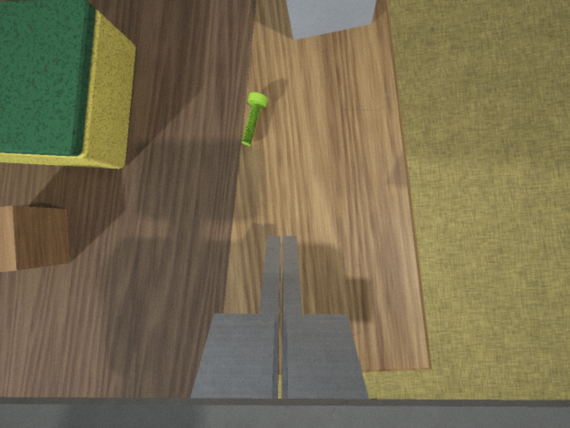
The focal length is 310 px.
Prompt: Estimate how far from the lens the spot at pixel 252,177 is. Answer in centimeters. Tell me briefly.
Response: The camera is 16.1 cm from the spot at pixel 252,177.

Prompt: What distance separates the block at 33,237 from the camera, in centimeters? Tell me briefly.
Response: It's 15.3 cm away.

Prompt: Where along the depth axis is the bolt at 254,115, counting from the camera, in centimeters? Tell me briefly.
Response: Maybe 15.5 cm.

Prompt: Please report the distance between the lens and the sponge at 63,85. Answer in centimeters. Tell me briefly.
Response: Approximately 13.6 cm.

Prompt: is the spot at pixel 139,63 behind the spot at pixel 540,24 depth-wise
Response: No

